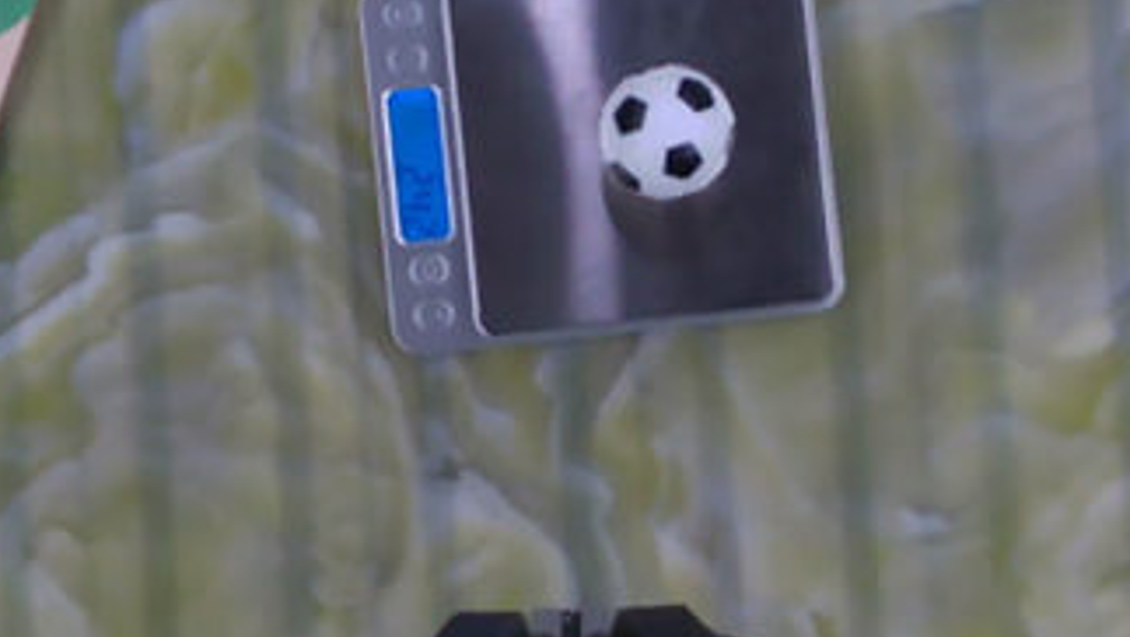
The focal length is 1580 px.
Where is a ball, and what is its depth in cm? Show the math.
Position in the image: (666, 110)
Endpoints: (666, 64), (666, 201)
Span in pixels = 201 − 64 = 137 px
Physical span ≈ 3.6 cm
Depth = focal length × physical span ÷ span in pixels = 1580 × 3.6 ÷ 137 = 41.5 cm
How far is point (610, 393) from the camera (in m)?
0.463
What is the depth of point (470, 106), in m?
0.452
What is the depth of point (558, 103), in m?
0.451
